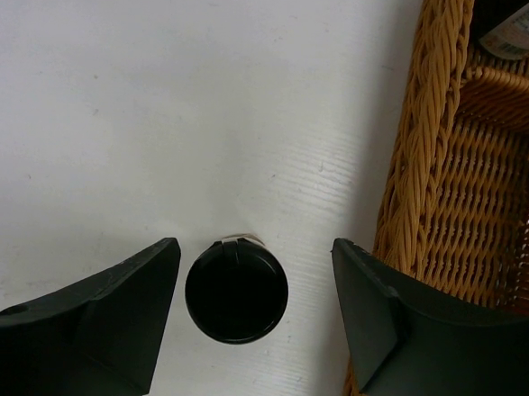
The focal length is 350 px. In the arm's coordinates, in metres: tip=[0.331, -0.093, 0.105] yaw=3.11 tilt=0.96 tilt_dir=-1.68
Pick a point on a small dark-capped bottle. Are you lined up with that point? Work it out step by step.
Small dark-capped bottle: pixel (515, 18)
Spot straight below the gripper: (254, 246)
Gap right in the picture ≈ 0.163 m
Gap up in the picture ≈ 0.135 m
Picture right, in the arm's axes = (cos(yaw), sin(yaw)) = (cos(3.11), sin(3.11)) = (-1.000, 0.032)
Picture up, in the arm's axes = (-sin(yaw), cos(yaw)) = (-0.032, -1.000)
Move = gap right · picture right + gap up · picture up = 0.163 · (-1.000, 0.032) + 0.135 · (-0.032, -1.000) = (-0.167, -0.130) m
New position = tip + move = (0.331, -0.093) + (-0.167, -0.130) = (0.164, -0.223) m
Length of the move = √((-0.167)² + (-0.130)²) = 0.212 m
Lined up (within 0.02 m)? 0.212 ≥ 0.02, so no
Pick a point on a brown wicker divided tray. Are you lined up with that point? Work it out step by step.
Brown wicker divided tray: pixel (469, 216)
Spot straight below the gripper: (254, 246)
Gap right in the picture ≈ 0.158 m
Gap up in the picture ≈ 0.016 m
Picture right, in the arm's axes = (cos(yaw), sin(yaw)) = (cos(3.11), sin(3.11)) = (-1.000, 0.032)
Picture up, in the arm's axes = (-sin(yaw), cos(yaw)) = (-0.032, -1.000)
Move = gap right · picture right + gap up · picture up = 0.158 · (-1.000, 0.032) + 0.016 · (-0.032, -1.000) = (-0.159, -0.011) m
New position = tip + move = (0.331, -0.093) + (-0.159, -0.011) = (0.172, -0.104) m
Length of the move = √((-0.159)² + (-0.011)²) = 0.159 m
Lined up (within 0.02 m)? 0.159 ≥ 0.02, so no
